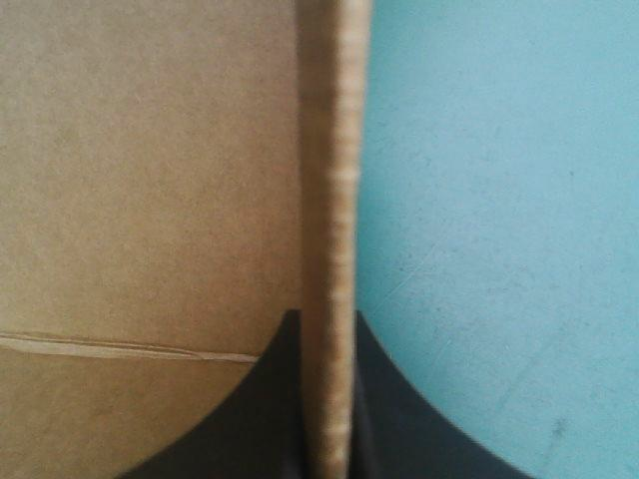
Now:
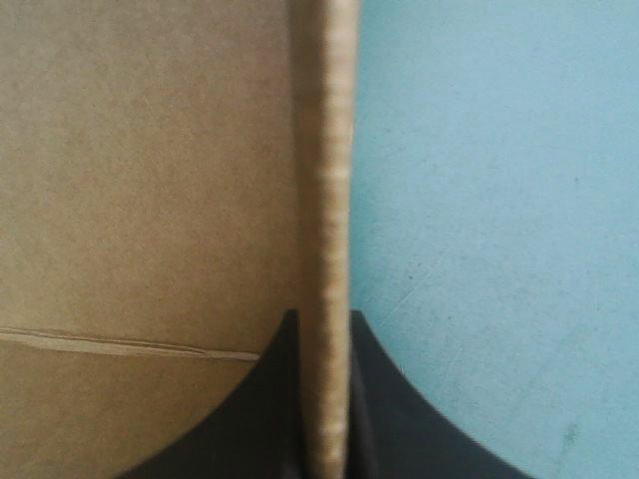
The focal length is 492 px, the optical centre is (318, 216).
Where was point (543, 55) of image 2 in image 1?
[541, 47]
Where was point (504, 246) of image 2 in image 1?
[496, 239]
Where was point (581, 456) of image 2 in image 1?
[570, 450]
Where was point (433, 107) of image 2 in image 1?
[428, 100]
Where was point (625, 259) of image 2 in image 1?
[620, 254]
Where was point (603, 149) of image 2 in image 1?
[600, 142]
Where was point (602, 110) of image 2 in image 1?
[600, 102]
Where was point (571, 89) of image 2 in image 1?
[568, 81]
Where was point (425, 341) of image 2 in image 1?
[415, 332]
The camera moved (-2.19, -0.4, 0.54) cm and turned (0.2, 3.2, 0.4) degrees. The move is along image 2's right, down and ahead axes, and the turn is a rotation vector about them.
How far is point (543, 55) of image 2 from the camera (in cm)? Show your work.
In image 1: (541, 47)
Lens distortion: small
Without the rotation = (541, 47) rotated by (-0.2, -3.2, -0.4) degrees = (507, 51)
Disparity in x = 507 − 543 = -36 px
Pixels from centre = 507 − 318 = 189 px
Depth = (focal length × move right − pixels from centre × move ahead) ÷ disparity = (492 × (-2.19) − 189 × 0.54) ÷ (-36) = (-1077.48 − 102.06) ÷ (-36) = -1179.54 ÷ (-36) = 32.8 cm
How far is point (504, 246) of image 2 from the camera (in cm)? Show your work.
In image 1: (496, 239)
Lens distortion: small
Without the rotation = (496, 239) rotated by (-0.2, -3.2, -0.4) degrees = (466, 239)
Disparity in x = 466 − 504 = -38 px
Pixels from centre = 466 − 318 = 148 px
Depth = (focal length × move right − pixels from centre × move ahead) ÷ disparity = (492 × (-2.19) − 148 × 0.54) ÷ (-38) = (-1077.48 − 79.92) ÷ (-38) = -1157.4 ÷ (-38) = 30.5 cm
